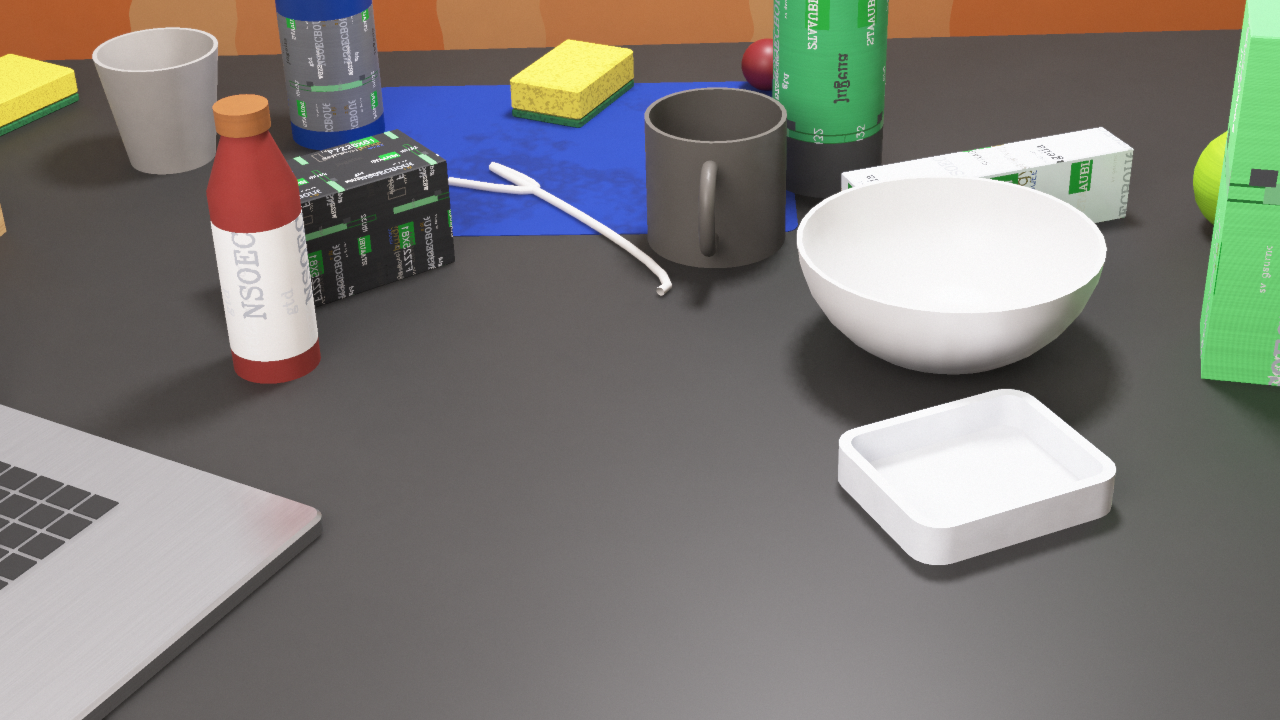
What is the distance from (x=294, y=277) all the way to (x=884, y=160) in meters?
0.466

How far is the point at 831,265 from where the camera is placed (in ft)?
3.652

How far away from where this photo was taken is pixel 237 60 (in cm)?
152.4

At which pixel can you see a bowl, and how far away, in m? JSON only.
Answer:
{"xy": [949, 268], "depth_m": 1.140}

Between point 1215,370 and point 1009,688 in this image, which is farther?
point 1215,370

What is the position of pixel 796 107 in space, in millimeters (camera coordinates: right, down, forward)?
(105, -169, 1244)

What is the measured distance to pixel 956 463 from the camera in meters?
0.979

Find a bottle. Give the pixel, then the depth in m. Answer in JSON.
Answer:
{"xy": [260, 247], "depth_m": 1.031}

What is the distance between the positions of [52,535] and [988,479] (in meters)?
0.476

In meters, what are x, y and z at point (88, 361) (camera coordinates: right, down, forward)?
(-0.327, 0.001, 1.103)

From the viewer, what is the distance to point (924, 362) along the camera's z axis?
3.370 feet

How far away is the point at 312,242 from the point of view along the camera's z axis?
3.709 ft

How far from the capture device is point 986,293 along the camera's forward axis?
3.698 feet

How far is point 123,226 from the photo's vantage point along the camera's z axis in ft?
4.134

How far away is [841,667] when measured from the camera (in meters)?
0.844

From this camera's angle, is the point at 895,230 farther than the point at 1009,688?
Yes

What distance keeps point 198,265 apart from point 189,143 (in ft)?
0.503

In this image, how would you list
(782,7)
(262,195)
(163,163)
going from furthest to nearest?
(163,163) → (782,7) → (262,195)

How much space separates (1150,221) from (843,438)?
0.370m
